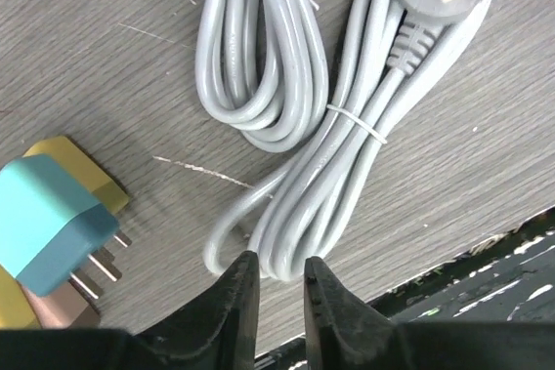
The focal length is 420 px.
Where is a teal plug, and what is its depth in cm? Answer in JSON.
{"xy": [40, 224], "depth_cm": 16.3}
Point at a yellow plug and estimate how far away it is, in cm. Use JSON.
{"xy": [57, 146], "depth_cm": 19.2}
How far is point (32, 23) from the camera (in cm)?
18.9
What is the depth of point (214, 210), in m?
0.218
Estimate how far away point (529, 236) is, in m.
0.222
